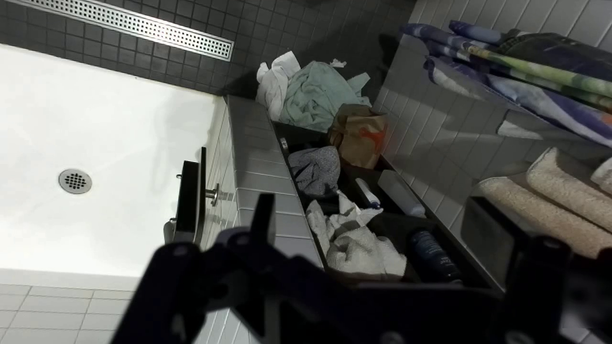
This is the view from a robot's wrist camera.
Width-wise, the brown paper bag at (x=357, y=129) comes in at 0.21m.
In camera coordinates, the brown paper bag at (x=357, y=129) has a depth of 1.22m.
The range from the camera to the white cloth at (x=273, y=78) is 1.32m.
